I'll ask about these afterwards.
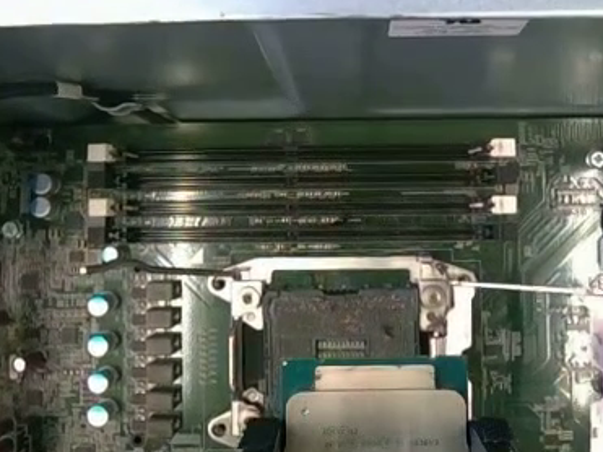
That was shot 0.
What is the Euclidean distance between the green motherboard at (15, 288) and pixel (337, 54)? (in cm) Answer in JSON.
{"estimate_cm": 16.9}
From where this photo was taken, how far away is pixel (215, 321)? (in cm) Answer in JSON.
{"estimate_cm": 25.2}
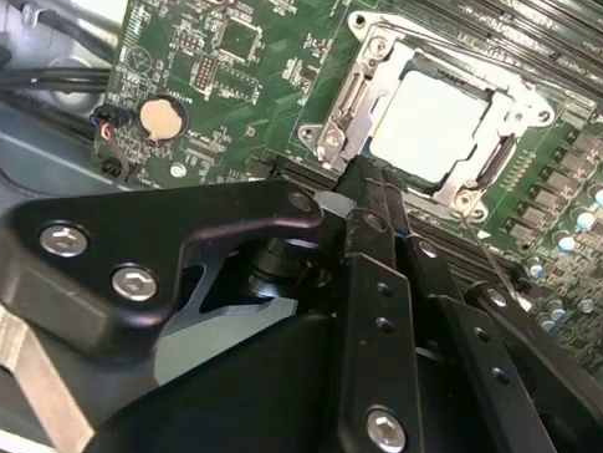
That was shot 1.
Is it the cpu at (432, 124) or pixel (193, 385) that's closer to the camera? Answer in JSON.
{"estimate": "pixel (193, 385)"}
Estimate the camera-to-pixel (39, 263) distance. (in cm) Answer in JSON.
{"estimate_cm": 6.7}
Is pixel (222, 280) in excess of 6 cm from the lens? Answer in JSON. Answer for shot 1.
{"estimate": true}
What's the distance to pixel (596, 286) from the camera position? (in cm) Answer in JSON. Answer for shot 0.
{"estimate_cm": 24.2}
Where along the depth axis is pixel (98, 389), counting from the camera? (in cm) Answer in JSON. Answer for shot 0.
{"estimate_cm": 24.8}
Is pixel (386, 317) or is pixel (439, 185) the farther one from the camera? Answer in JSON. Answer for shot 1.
{"estimate": "pixel (439, 185)"}
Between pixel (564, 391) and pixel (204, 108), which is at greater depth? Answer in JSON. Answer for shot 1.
{"estimate": "pixel (204, 108)"}
